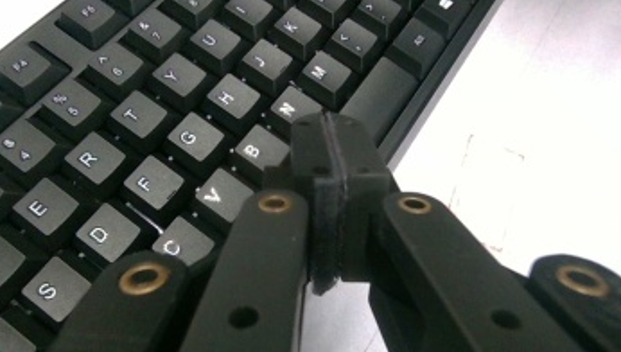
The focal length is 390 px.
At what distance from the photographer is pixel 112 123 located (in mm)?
120

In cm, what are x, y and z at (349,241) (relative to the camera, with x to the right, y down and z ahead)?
(0.8, 1.4, 8.5)

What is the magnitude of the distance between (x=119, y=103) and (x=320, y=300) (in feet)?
0.304

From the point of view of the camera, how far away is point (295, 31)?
14.1cm

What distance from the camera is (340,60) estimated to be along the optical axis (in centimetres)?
14.5

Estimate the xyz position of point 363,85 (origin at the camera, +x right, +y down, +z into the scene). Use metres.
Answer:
(0.018, -0.032, 0.138)

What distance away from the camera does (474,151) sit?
156 mm

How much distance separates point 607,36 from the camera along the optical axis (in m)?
0.189

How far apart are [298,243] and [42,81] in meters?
0.109

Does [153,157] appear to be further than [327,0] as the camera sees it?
No

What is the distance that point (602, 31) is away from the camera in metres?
0.190

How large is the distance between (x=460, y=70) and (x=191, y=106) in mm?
115

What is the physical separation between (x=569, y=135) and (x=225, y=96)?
0.141 metres

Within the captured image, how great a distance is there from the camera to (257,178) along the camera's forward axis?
120 mm

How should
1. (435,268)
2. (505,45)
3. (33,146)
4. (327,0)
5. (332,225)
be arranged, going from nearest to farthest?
(435,268) < (332,225) < (33,146) < (327,0) < (505,45)

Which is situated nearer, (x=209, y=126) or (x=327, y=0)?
(x=209, y=126)

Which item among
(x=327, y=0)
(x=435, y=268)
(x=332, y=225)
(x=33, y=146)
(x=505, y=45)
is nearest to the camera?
(x=435, y=268)

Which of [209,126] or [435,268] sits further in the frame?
[209,126]

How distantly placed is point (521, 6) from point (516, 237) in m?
0.116

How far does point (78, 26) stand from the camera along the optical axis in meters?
0.131

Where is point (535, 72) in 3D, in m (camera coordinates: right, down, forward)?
(0.099, -0.045, 0.175)

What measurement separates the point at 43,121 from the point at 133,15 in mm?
49

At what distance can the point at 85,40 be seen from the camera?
132mm
